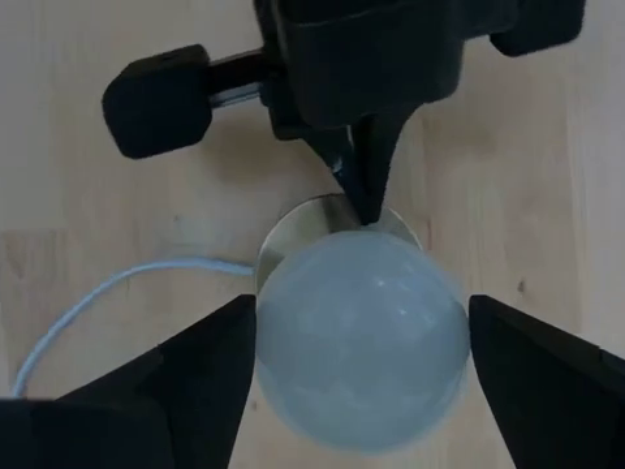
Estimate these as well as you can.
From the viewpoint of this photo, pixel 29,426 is 0.036 m away.
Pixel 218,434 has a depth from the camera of 0.079 m.
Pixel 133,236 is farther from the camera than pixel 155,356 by 0.177 m.
